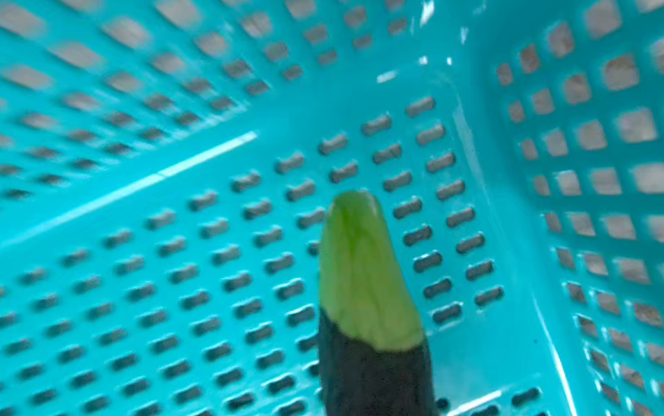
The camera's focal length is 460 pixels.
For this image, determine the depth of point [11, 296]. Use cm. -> roughly 16.9 cm
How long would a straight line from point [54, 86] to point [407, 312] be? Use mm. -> roughly 84 mm
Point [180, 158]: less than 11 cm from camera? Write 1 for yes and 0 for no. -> 0
